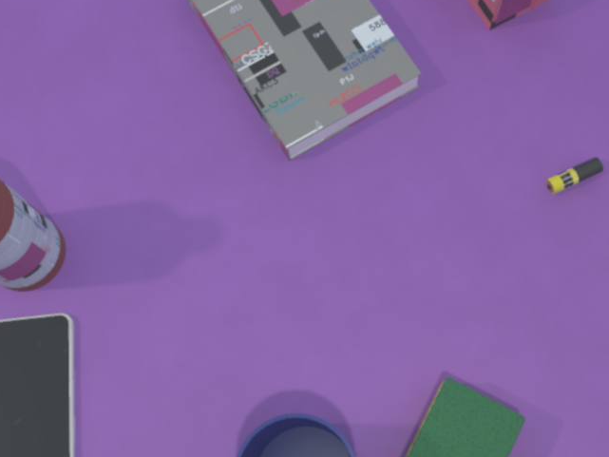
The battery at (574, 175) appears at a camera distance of 71.1cm.
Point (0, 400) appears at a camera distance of 69.4cm.
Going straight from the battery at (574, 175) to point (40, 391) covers 49.3cm.
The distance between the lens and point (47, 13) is 81.1cm.
